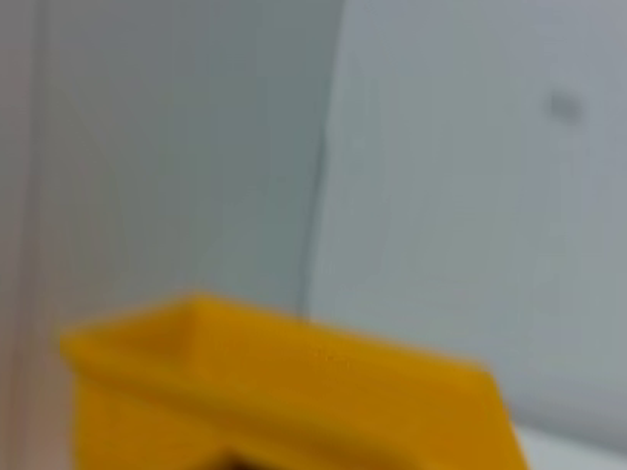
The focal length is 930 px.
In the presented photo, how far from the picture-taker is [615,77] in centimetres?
77.8

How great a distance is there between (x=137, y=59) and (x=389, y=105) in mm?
333

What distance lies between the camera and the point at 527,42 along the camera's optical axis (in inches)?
31.38

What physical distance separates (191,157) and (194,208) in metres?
0.039

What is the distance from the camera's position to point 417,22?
0.823m

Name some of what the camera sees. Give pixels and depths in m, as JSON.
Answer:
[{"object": "trash can", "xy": [288, 447], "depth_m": 0.410}]

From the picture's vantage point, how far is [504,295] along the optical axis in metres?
0.825

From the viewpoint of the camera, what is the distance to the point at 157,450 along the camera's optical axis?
437 millimetres

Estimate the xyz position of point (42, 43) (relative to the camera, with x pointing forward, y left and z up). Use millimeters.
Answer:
(473, 138, 98)

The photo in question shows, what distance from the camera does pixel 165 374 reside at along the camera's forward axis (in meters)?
0.426

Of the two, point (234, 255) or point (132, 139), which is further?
point (234, 255)

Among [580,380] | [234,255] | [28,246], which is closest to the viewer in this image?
[28,246]

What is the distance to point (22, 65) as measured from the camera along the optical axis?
0.462 m

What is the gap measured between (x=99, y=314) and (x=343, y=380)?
0.156m

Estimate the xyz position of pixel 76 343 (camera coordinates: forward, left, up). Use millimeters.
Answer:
(443, 114, -52)

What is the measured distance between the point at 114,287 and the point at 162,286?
2.32 inches

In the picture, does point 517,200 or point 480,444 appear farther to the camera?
point 517,200

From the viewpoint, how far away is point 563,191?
0.801 meters
